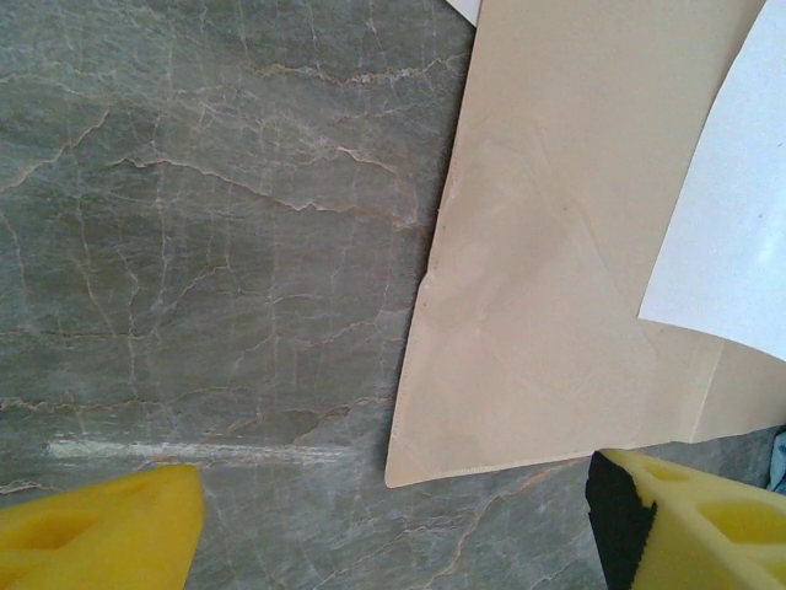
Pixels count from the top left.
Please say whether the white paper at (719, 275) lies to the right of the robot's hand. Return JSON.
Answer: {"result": true}
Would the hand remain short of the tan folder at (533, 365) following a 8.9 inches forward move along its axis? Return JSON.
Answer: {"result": false}
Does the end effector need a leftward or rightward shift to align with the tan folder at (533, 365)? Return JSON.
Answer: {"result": "right"}
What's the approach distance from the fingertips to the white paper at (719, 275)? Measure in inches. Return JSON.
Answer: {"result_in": 8.6}
